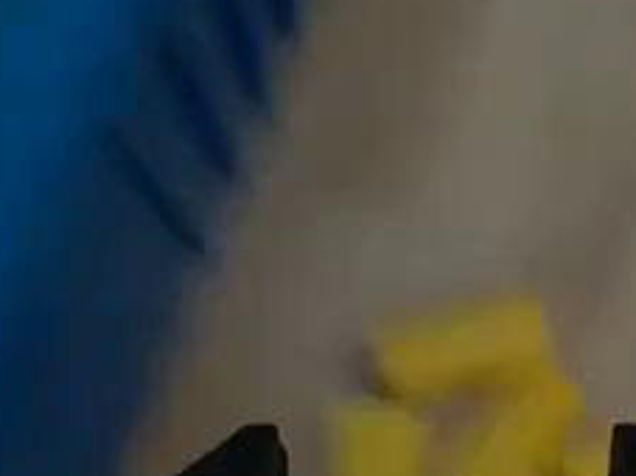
> Report the depth value at the point at (522, 362). In centimetres, please.
32.0
> Check whether the distance from the camera to the point at (360, 287) is below 20 centimetres.
No
> Tell me the distance between the camera and the point at (334, 432). In centimetres, please.
33.5
> What's the length of the vector from the point at (570, 200) to the point at (360, 343)? In centimetres, please.
10.0
> Straight-line distance, the point at (505, 284) to the point at (570, 357)? In centimetres, please.
3.7
> Work out how far the point at (570, 357) is from the camera's viewpoint. In centimetres, please.
33.8
> What's the distance from my viewpoint to the point at (570, 200)? In centimetres, please.
35.3
